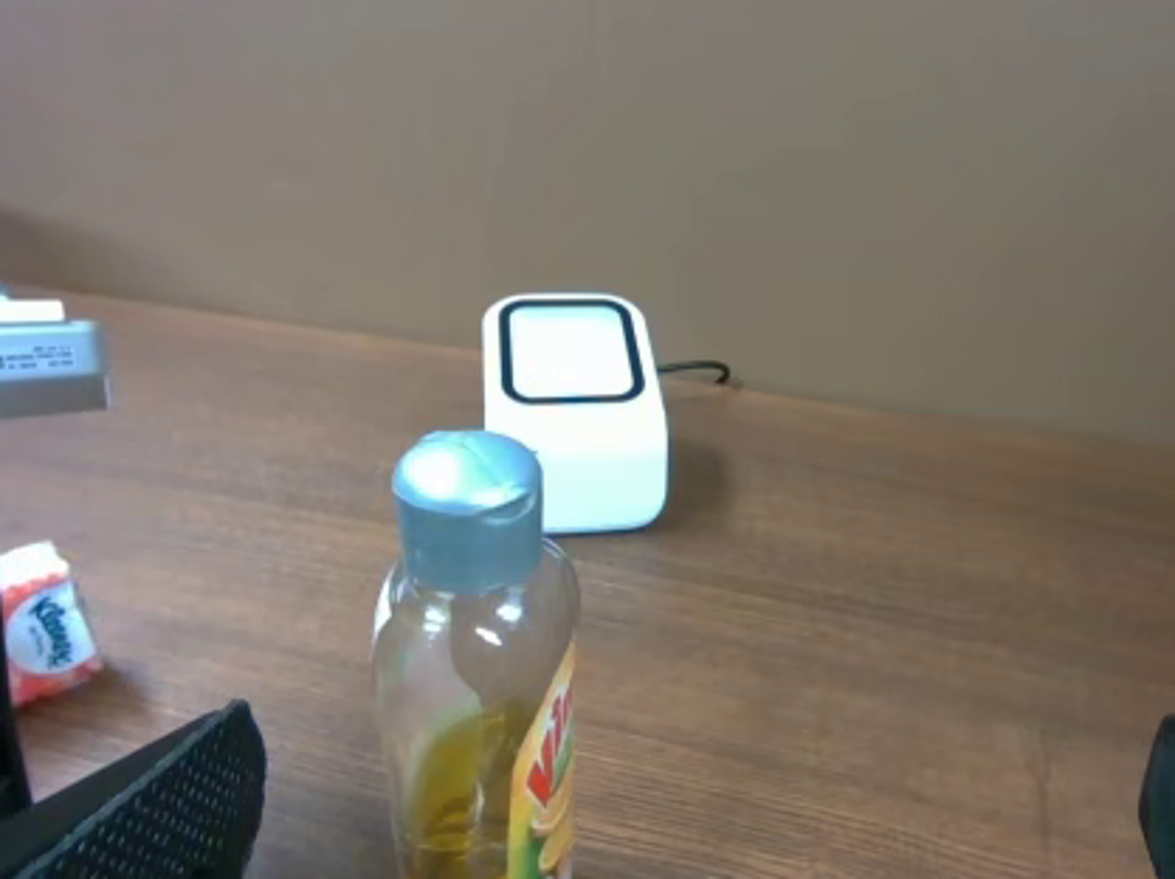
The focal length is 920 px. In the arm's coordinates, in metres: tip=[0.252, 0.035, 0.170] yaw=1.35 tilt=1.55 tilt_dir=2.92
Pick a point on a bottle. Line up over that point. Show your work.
Bottle: at (483, 708)
Where the gripper would land: below the image
Gap right in the image ≈ -0.043 m
Gap up in the image ≈ 0.079 m
Image right, in the arm's axes = (cos(yaw), sin(yaw)) = (cos(1.35), sin(1.35)) = (0.219, 0.976)
Image up, in the arm's axes = (-sin(yaw), cos(yaw)) = (-0.976, 0.219)
Move = gap right · image right + gap up · image up = -0.043 · (0.219, 0.976) + 0.079 · (-0.976, 0.219) = (-0.087, -0.025) m
New position = tip + move = (0.252, 0.035) + (-0.087, -0.025) = (0.165, 0.010) m
Distance to move = √((-0.087)² + (-0.025)²) = 0.091 m
Lined up before the move (within 0.02 m)? 0.091 ≥ 0.02, so no
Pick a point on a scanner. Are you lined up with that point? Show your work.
Scanner: at (573, 412)
Where the gripper would land: below the image
Gap right in the image ≈ -0.059 m
Gap up in the image ≈ 0.338 m
Image right, in the arm's axes = (cos(yaw), sin(yaw)) = (cos(1.35), sin(1.35)) = (0.219, 0.976)
Image up, in the arm's axes = (-sin(yaw), cos(yaw)) = (-0.976, 0.219)
Move = gap right · image right + gap up · image up = -0.059 · (0.219, 0.976) + 0.338 · (-0.976, 0.219) = (-0.343, 0.016) m
New position = tip + move = (0.252, 0.035) + (-0.343, 0.016) = (-0.091, 0.051) m
Distance to move = √((-0.343)² + 0.016²) = 0.343 m
Lined up (within 0.02 m)? 0.343 ≥ 0.02, so no
